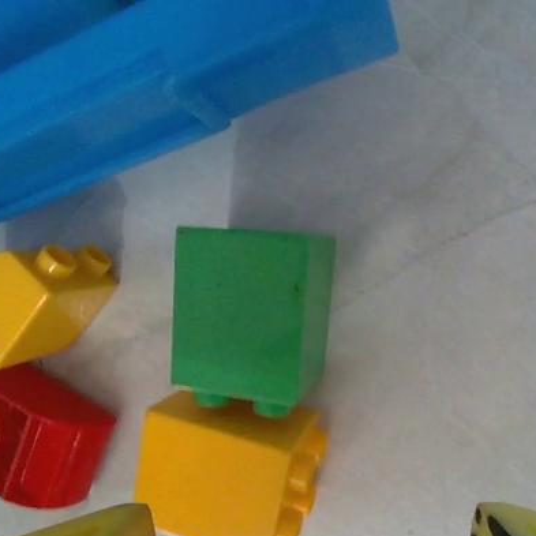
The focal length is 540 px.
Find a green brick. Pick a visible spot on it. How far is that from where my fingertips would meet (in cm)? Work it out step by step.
Where the fingertips would meet: pixel (311, 531), depth ≈ 9.3 cm
Green brick: pixel (250, 287), depth ≈ 12.1 cm
Forward = object depth − fingertip depth = 12.1 − 9.3 = 2.8 cm
Right of the fingertips ≈ -1.3 cm
Down from the fingertips ≈ -4.5 cm
Total distance = √(forward² + right² + down²) = √(2.8² + (-1.3)² + (-4.5)²) = 5.5 cm
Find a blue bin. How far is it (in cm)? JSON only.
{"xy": [11, 105], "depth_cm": 10.1}
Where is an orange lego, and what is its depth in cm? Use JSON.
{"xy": [19, 306], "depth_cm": 13.6}
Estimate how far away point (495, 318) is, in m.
0.139
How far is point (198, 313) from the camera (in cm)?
12.4
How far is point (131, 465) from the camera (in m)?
0.173
